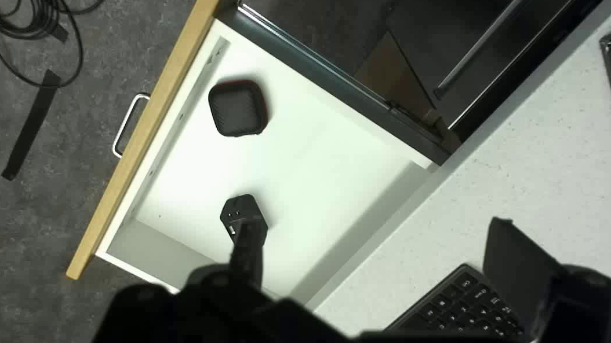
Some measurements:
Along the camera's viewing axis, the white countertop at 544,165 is forty-five centimetres out.
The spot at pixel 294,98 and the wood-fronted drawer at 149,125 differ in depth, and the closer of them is the wood-fronted drawer at 149,125.
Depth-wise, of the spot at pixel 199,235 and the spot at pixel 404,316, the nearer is the spot at pixel 404,316.
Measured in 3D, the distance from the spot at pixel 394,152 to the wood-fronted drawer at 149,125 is thirty-three centimetres.
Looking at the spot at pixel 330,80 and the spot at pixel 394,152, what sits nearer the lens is the spot at pixel 330,80.
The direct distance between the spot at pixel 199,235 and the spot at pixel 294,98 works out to twenty-nine centimetres.
